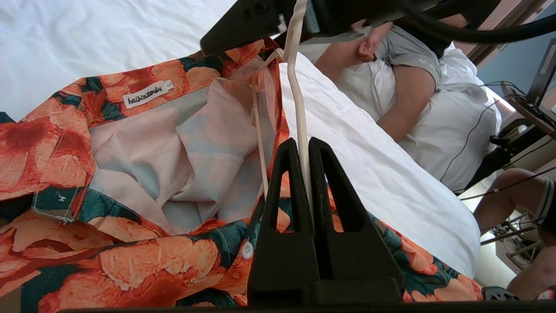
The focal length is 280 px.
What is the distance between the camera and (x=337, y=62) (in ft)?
3.857

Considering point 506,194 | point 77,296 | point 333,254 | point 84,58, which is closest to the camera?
point 333,254

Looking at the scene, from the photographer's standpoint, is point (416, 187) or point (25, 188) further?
point (416, 187)

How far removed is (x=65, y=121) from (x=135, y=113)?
75 millimetres

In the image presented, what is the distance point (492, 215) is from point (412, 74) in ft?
2.498

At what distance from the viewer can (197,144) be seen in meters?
0.283

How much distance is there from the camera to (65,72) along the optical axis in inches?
13.20

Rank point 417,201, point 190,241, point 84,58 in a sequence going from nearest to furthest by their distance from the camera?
point 190,241 < point 84,58 < point 417,201

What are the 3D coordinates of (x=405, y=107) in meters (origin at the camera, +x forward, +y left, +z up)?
(1.121, -0.511, 0.214)

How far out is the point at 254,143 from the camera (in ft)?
1.005

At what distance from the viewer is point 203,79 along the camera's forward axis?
337mm

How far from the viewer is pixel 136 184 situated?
25.1 cm

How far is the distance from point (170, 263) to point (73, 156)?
0.421 feet

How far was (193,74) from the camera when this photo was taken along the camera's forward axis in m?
0.334

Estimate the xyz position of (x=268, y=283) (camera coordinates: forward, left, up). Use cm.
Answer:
(6.9, 0.3, -3.0)

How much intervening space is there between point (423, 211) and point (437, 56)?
1081mm

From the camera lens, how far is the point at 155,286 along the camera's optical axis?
177mm

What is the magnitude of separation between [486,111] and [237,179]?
1218mm

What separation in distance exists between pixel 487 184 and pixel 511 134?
272mm

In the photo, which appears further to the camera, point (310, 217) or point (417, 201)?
point (417, 201)

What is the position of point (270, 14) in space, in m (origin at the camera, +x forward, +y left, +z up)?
(0.201, 0.005, 0.105)

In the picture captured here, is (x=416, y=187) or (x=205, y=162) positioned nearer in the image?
(x=205, y=162)

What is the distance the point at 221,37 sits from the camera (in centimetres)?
21.1
